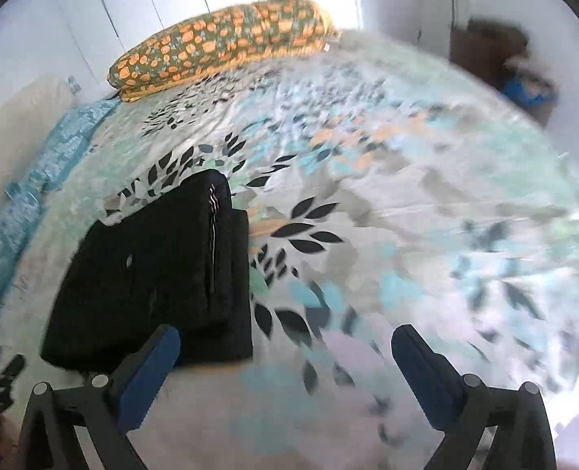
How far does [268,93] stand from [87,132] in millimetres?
920

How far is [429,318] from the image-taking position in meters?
0.191

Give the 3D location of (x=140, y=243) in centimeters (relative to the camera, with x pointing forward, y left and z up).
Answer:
(25.0, 16.8, -0.7)

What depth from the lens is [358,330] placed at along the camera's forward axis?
201 millimetres

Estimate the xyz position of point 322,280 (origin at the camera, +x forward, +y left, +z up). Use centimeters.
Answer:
(23.9, -3.2, -4.4)

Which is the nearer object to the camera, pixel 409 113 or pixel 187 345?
pixel 187 345

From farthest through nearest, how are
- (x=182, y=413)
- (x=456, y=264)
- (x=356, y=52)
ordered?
(x=356, y=52), (x=456, y=264), (x=182, y=413)

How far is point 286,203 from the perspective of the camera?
1.035ft

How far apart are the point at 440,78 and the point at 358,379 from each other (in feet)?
2.409

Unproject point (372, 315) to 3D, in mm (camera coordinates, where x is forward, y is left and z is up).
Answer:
(207, -74, -70)

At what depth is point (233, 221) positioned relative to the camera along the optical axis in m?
0.268

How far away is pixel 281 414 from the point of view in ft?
0.545

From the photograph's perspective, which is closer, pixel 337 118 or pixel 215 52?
pixel 337 118

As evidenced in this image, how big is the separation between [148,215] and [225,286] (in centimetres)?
15.6

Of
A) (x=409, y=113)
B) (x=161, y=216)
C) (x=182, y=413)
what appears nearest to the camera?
(x=182, y=413)

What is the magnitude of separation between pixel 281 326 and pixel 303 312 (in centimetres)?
2.3

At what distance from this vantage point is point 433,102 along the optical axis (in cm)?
41.4

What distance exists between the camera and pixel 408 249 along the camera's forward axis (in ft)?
0.786

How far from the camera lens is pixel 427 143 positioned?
0.339 meters

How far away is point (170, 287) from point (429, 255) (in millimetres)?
252

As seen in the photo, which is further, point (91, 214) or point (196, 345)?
point (91, 214)

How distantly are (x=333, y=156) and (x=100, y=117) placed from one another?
1231 millimetres

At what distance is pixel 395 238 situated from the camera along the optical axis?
0.827 ft
